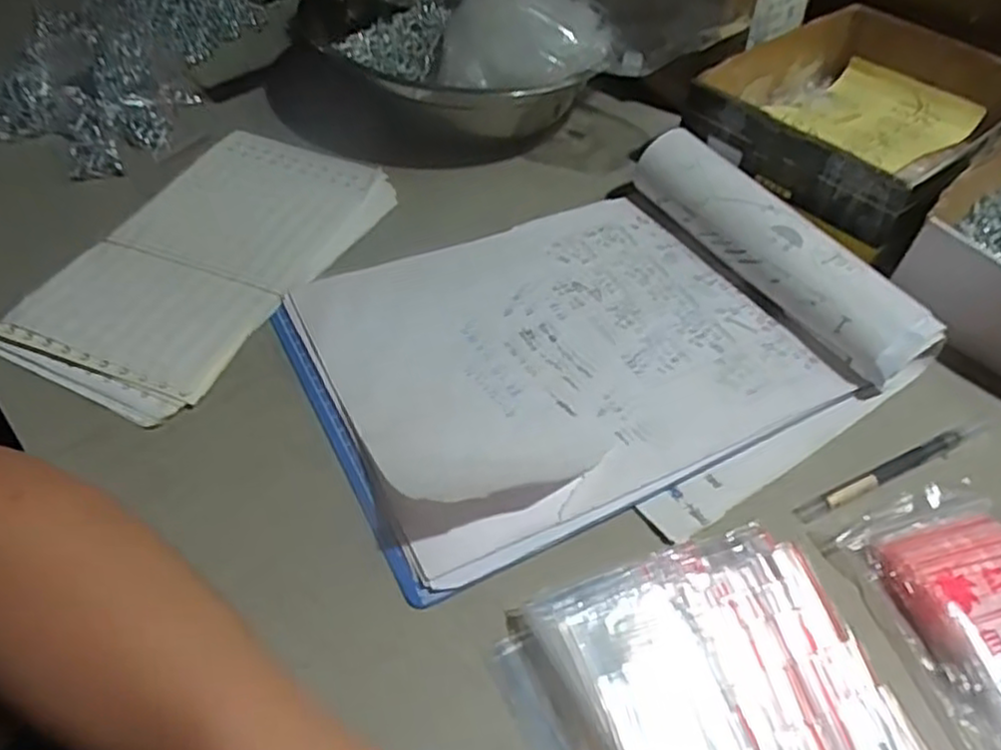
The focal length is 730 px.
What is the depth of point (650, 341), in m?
0.398
